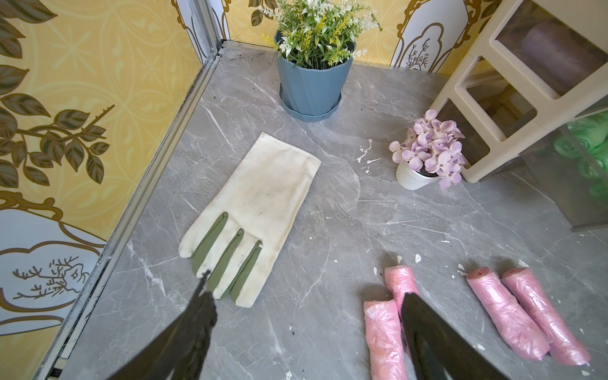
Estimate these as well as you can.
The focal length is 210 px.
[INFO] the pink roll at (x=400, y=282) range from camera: 280 mm.
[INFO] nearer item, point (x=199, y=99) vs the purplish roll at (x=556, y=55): The purplish roll at (x=556, y=55).
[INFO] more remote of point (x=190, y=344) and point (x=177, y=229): Point (x=177, y=229).
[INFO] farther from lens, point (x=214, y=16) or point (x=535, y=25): Point (x=214, y=16).
